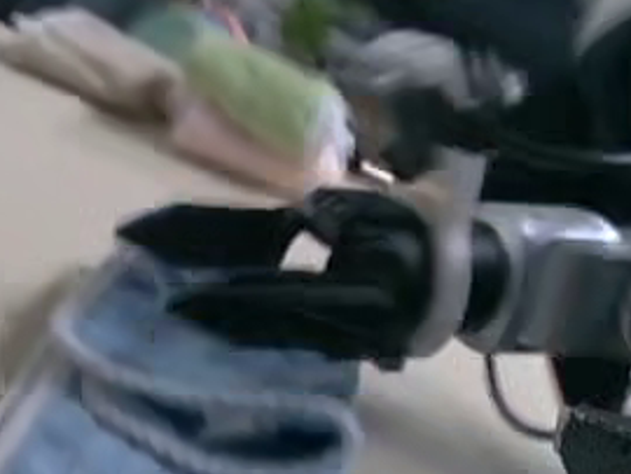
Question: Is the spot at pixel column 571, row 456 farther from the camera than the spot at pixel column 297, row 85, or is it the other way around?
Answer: The spot at pixel column 297, row 85, it's more distant.

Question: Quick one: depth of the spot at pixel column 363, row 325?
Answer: Roughly 33.7 cm.

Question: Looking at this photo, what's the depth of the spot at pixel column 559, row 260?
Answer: Estimated at 36.8 cm.

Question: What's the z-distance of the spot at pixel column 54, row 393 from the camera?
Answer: Roughly 28.7 cm from the viewpoint.

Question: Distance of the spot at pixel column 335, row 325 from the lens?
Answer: 33.4 cm from the camera.

